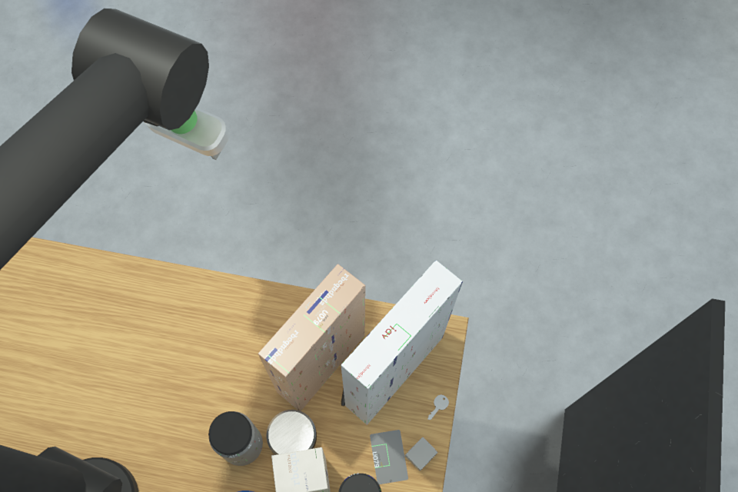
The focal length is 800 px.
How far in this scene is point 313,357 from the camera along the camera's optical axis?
1.211 metres

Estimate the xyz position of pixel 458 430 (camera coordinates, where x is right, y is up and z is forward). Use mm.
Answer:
(230, -473, 2048)

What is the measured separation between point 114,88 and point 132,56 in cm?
5.2

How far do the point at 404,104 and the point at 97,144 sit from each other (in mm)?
1651

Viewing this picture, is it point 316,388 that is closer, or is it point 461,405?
point 316,388

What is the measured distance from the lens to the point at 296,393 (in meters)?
1.282

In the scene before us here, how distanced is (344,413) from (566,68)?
4.893 feet

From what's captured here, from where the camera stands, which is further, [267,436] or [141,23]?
[267,436]

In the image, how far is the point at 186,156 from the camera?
2.333m

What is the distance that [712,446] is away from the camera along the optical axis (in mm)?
1120

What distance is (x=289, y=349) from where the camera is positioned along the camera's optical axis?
1158 millimetres

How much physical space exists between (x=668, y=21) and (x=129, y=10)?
5.597ft

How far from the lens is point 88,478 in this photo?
118.9 cm

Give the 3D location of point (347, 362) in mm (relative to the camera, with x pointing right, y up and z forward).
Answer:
(-31, -164, 1121)

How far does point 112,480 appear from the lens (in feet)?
3.947

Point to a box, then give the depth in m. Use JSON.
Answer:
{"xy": [399, 342], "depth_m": 1.132}

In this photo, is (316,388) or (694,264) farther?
(694,264)

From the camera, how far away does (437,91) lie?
2.421 meters
